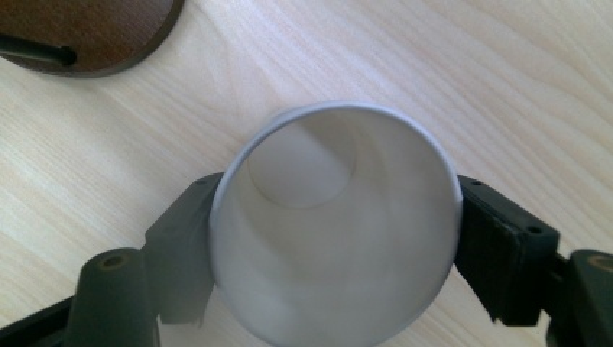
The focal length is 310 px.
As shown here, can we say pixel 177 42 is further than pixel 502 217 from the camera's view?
Yes

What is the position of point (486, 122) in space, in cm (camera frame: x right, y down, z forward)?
(9.4, -2.7, 16.1)

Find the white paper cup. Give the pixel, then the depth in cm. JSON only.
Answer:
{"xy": [333, 233], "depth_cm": 13.5}

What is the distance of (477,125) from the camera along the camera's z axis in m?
0.16

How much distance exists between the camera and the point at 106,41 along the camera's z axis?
138mm

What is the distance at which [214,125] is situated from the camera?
0.16m

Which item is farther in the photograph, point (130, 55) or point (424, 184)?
point (130, 55)

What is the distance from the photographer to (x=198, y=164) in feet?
0.52

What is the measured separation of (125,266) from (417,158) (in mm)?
78

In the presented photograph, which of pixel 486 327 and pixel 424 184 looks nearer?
pixel 424 184

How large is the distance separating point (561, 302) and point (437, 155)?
1.58 inches

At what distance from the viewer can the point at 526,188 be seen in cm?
16.8

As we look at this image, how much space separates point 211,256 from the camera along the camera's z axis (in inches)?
3.07

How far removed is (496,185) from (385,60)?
0.09m

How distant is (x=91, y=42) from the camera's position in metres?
0.14

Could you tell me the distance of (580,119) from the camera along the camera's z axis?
0.16m

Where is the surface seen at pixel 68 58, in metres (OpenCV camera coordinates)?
(-0.104, -0.051, 0.136)

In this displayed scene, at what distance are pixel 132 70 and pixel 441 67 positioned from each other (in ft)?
0.50
